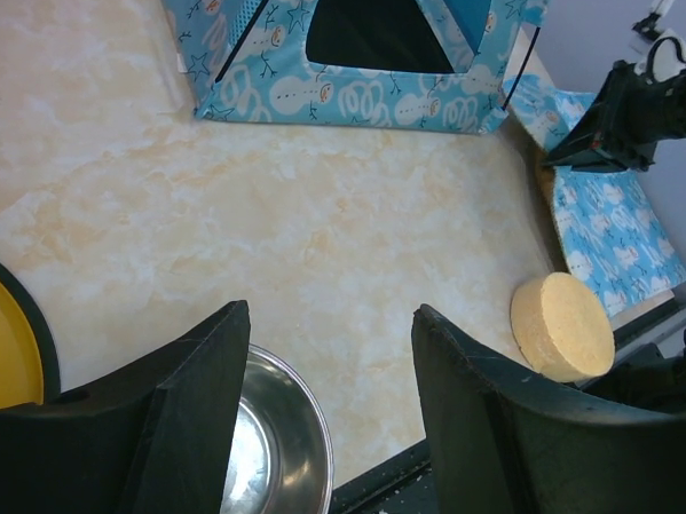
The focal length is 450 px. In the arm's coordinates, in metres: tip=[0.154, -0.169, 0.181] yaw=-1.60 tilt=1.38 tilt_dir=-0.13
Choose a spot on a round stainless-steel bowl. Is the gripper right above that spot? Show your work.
Round stainless-steel bowl: at (277, 491)
Going straight down, the gripper lands at: (202, 398)
Gap right in the picture ~ 0.052 m
Gap up in the picture ~ -0.053 m
Picture right, in the arm's axes = (cos(yaw), sin(yaw)) = (cos(-1.60), sin(-1.60)) = (-0.029, -1.000)
Picture up, in the arm's axes = (-sin(yaw), cos(yaw)) = (1.000, -0.029)
Move = gap right * picture right + gap up * picture up = 0.052 * (-0.029, -1.000) + (-0.053) * (1.000, -0.029) = (-0.055, -0.050) m
Target = tip + move = (0.154, -0.169) + (-0.055, -0.050) = (0.099, -0.219) m
Length of the move = sqrt((-0.055)**2 + (-0.050)**2) = 0.074 m
Lined up (within 0.02 m)? 0.074 >= 0.02, so no
